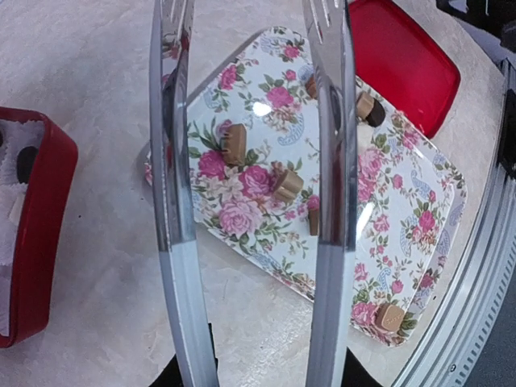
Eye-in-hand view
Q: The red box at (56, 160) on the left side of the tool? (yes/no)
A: yes
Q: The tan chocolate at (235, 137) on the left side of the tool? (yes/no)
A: yes
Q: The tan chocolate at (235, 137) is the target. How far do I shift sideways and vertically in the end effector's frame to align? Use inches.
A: The gripper should go 0.7in left and 1.1in up.
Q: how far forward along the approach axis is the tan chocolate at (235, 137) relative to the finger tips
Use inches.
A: 6.2in.
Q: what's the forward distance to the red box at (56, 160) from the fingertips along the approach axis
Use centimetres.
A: 11.1cm ahead.
